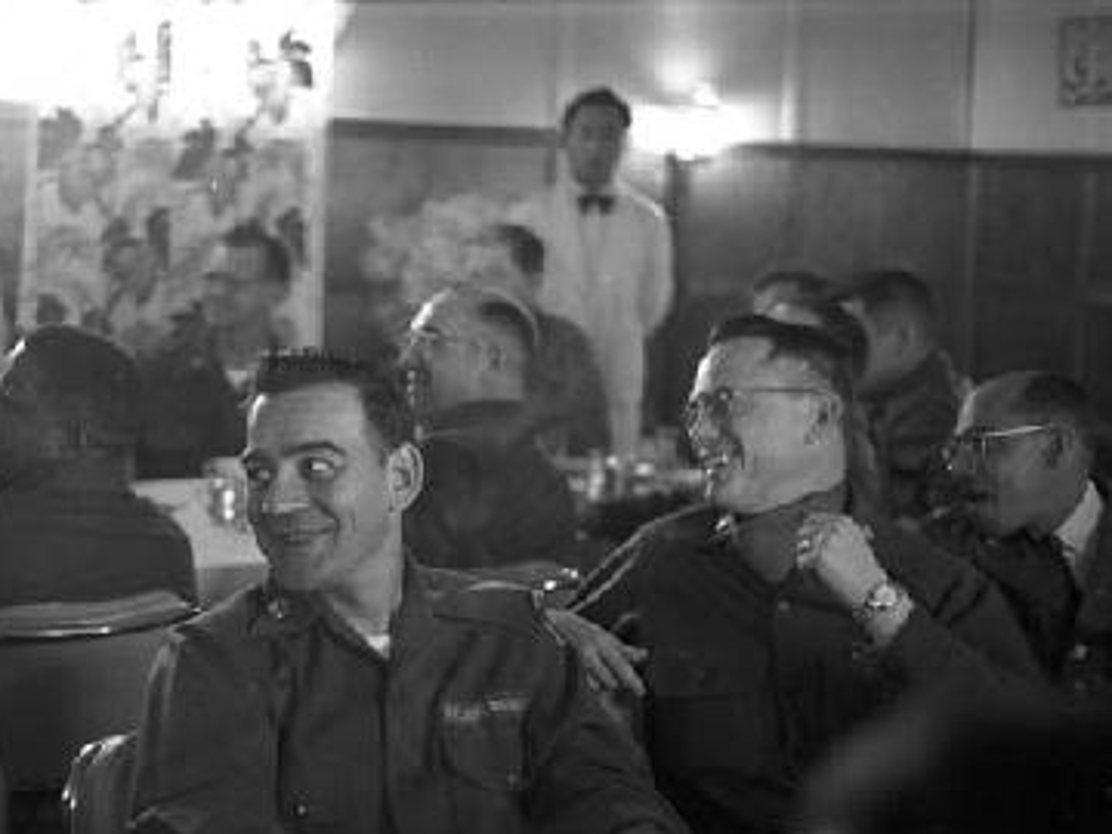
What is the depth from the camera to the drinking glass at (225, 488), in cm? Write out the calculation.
Edge pixels: (223, 457), (230, 527)
Physical span parallel to the image plane ≈ 16.4 cm
Span in pixels = √((230 - 223)² + (527 - 457)²) = 70 px
Focal length ≈ 2350 px
Depth = focal length × physical span / span in pixels = 2350 × 16.4 / 70 = 550.6 cm
